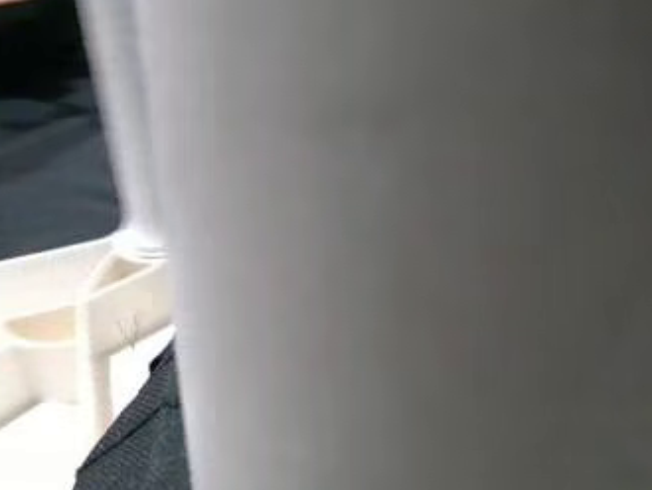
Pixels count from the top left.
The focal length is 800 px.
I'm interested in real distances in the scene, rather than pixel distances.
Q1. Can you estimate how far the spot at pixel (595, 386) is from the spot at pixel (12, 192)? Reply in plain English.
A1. My estimate is 376 mm.

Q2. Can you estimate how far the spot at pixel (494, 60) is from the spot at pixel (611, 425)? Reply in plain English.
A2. My estimate is 25 mm.

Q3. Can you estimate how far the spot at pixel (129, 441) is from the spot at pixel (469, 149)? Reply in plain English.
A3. My estimate is 45 mm.

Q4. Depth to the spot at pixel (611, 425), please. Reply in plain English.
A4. 50 mm, roughly.

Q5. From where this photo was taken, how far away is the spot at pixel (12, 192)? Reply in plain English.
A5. I'd say 383 mm.

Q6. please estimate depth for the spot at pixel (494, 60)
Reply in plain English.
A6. The camera is 41 mm from the spot at pixel (494, 60).

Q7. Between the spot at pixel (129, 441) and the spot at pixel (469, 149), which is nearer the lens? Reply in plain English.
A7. The spot at pixel (469, 149) is closer.

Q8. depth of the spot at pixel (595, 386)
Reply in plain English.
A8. It's roughly 49 mm from the lens.

